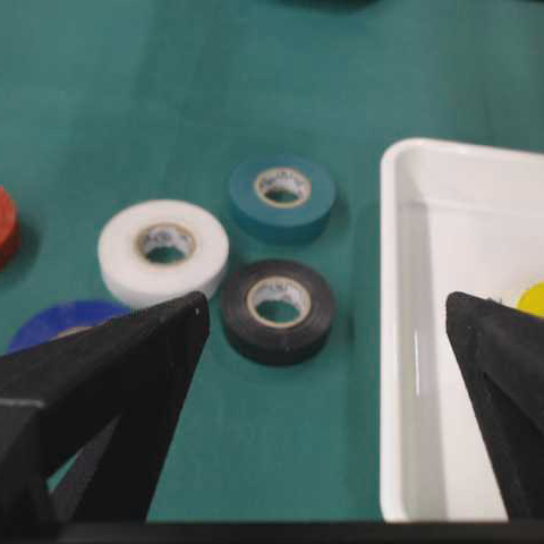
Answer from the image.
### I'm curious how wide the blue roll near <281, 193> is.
Approximately 66 millimetres.

